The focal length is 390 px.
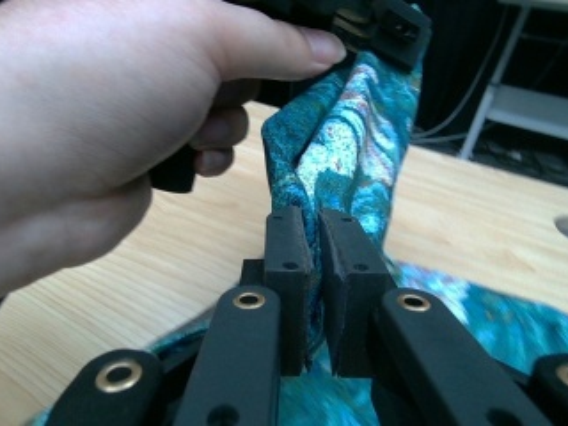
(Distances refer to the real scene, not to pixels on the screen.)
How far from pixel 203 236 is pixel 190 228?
16mm

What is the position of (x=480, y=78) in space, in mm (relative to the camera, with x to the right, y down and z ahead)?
(877, -600, 1738)

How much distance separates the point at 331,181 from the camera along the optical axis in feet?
0.46

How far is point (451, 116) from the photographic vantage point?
1.87 m

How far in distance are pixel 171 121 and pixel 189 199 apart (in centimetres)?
28.7

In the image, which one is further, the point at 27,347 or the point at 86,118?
the point at 27,347

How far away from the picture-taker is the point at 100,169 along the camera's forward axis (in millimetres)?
85

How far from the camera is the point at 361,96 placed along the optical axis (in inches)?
6.39

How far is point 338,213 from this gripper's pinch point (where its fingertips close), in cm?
1.6

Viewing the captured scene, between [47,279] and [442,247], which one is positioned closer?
[47,279]

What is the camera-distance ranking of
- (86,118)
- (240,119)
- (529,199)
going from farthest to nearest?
1. (529,199)
2. (240,119)
3. (86,118)

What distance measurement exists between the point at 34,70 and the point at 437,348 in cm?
9.2

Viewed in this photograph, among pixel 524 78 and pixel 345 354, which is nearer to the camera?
pixel 345 354

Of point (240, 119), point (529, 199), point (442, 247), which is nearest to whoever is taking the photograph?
point (240, 119)

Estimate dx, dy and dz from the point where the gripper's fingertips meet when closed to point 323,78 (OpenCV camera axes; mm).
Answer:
(12, -67, 63)

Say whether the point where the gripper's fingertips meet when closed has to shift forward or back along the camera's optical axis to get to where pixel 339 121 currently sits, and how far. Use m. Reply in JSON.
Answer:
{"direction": "forward", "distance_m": 0.040}

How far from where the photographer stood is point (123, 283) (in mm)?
278

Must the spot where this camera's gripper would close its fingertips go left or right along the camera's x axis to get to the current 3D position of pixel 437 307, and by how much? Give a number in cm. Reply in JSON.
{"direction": "right", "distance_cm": 2.6}

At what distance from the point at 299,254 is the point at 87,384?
0.05 metres

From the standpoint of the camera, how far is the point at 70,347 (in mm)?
233

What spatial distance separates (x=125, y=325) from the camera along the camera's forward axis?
250 millimetres

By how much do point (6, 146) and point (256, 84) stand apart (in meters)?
0.10

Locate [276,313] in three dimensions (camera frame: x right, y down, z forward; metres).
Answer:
(-0.002, 0.020, 0.078)

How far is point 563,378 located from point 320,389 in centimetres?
16.5

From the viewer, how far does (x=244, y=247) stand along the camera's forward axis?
32.0 centimetres

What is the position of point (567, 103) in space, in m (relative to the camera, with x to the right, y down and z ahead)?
(1.155, -0.446, 1.591)

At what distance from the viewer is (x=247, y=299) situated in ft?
0.28
